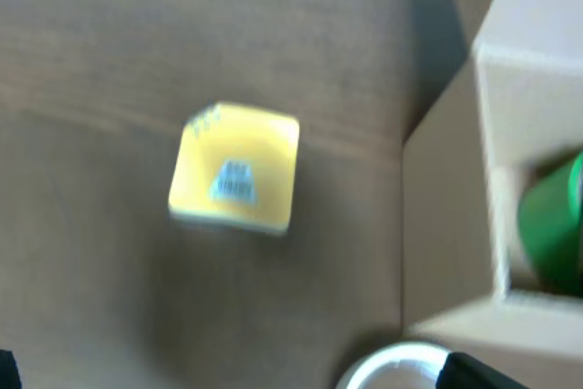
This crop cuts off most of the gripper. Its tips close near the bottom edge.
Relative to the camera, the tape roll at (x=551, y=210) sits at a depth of 27 centimetres.
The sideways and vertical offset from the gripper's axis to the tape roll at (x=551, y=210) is 20 centimetres to the right and 4 centimetres down.
